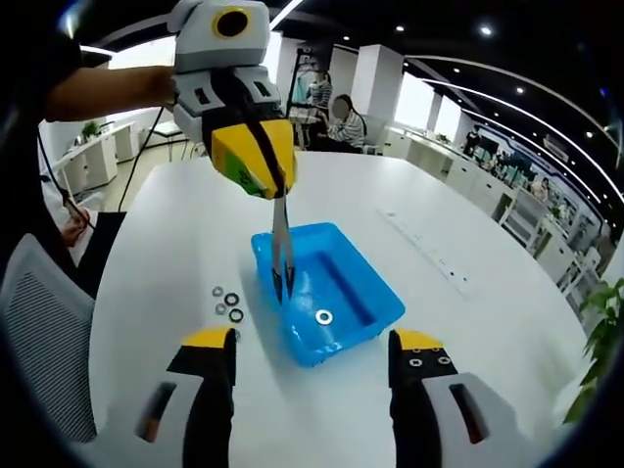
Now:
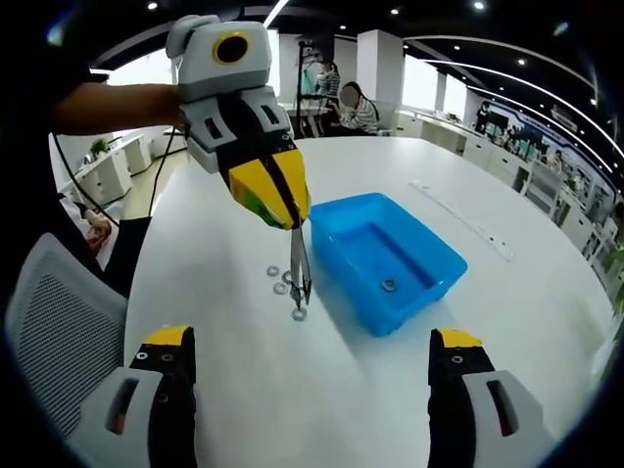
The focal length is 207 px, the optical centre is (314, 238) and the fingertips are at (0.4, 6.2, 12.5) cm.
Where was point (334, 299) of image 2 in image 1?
[268, 326]
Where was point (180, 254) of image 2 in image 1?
[146, 259]
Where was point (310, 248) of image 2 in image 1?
[254, 273]
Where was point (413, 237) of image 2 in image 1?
[357, 272]
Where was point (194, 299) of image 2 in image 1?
[154, 310]
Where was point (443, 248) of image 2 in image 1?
[382, 287]
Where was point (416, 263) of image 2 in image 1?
[358, 298]
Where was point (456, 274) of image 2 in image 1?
[394, 315]
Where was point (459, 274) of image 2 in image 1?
[397, 316]
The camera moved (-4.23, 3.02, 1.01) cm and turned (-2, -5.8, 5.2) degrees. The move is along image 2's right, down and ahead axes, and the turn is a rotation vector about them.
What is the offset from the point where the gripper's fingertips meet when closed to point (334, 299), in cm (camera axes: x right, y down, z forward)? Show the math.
Match in image 1: (268, 326)
Lens distortion: too large to triangulate
Estimated depth ≈ 21.3 cm
Right of the camera = (x − centre x) × depth / focal length = (334 − 314) × 21.3 / 207 = 2.1 cm
Down from the camera = (y − centre y) × depth / focal length = (299 − 238) × 21.3 / 207 = 6.3 cm
From the fingertips = (right, down, depth) − fingertips = (2.1, 6.3, 21.3) − (0.4, 6.2, 12.5) = (1.7, 0.1, 8.8) cm
Is that point where the fingertips would close? no
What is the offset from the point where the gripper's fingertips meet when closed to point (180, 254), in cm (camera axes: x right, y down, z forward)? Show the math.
Match in image 1: (146, 259)
Lens distortion: too large to triangulate
Estimated depth ≈ 25.6 cm
Right of the camera ≈ -19.5 cm
Down from the camera ≈ 2.3 cm
From the fingertips = (right, down, depth) − fingertips = (-19.5, 2.3, 25.6) − (0.4, 6.2, 12.5) = (-19.9, -3.9, 13.1) cm
Is that point where the fingertips would close? no
